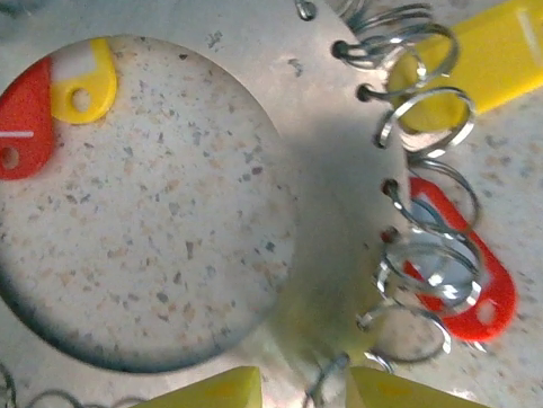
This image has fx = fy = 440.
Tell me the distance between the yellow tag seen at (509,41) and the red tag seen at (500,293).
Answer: about 6.3 cm
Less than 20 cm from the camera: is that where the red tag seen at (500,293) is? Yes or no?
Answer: yes
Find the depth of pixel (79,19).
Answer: about 11.9 cm
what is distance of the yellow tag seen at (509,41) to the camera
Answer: about 10.4 cm
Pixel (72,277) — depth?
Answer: about 12.4 cm
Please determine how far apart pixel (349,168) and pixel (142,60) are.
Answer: about 6.1 cm
